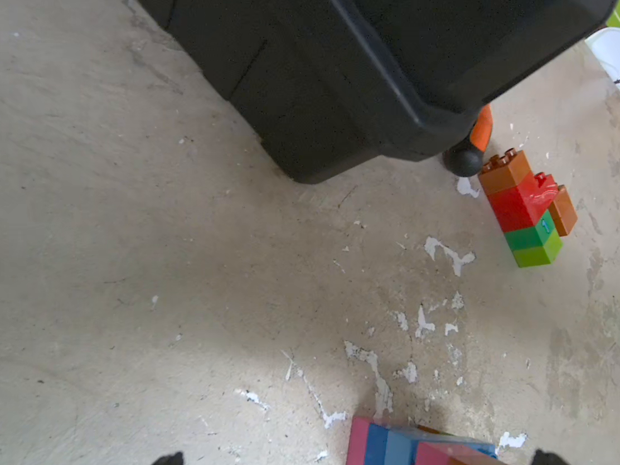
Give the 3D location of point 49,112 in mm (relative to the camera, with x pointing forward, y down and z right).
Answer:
(184, -47, -110)

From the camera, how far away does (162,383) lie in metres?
0.182

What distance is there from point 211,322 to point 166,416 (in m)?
0.044

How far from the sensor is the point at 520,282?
339 millimetres

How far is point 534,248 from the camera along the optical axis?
1.048ft

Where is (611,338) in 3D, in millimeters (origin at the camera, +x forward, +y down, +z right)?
(420, 126, 384)

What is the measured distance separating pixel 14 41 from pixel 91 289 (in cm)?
10.2

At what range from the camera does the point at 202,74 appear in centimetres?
22.1

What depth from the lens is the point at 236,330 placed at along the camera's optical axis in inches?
7.97

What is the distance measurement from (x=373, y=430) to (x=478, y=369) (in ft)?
0.441

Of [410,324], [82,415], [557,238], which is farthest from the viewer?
[557,238]

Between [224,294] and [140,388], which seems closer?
[140,388]

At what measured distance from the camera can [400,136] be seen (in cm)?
13.9

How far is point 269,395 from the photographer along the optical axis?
204mm

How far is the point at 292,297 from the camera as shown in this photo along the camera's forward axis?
0.222 metres

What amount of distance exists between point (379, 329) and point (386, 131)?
0.145 meters

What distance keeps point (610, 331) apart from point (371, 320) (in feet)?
1.267

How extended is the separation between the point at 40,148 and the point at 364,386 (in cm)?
20.1

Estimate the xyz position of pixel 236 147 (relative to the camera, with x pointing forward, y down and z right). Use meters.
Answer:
(0.222, -0.043, -0.039)

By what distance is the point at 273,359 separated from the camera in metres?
0.209

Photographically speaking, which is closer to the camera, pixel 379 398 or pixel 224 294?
pixel 224 294

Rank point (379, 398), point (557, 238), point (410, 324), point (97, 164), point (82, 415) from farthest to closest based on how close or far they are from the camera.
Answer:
point (557, 238) → point (410, 324) → point (379, 398) → point (97, 164) → point (82, 415)

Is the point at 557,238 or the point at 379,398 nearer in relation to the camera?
the point at 379,398
